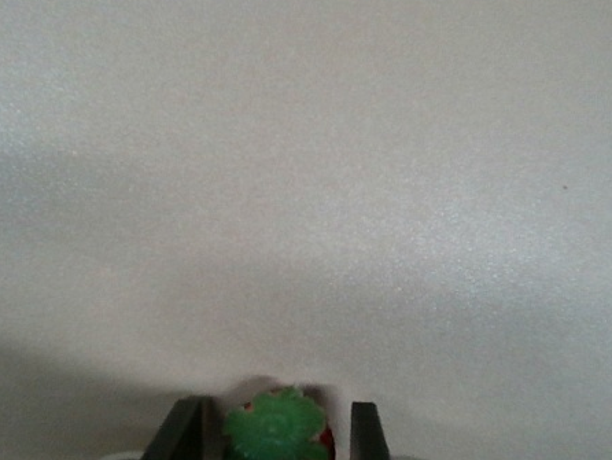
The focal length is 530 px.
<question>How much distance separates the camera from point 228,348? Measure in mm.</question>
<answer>156 millimetres</answer>
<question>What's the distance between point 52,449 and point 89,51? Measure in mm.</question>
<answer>112 millimetres</answer>
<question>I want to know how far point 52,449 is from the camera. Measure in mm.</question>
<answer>148 millimetres</answer>
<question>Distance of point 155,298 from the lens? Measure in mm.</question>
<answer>152 millimetres</answer>
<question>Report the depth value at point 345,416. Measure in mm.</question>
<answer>164 millimetres</answer>
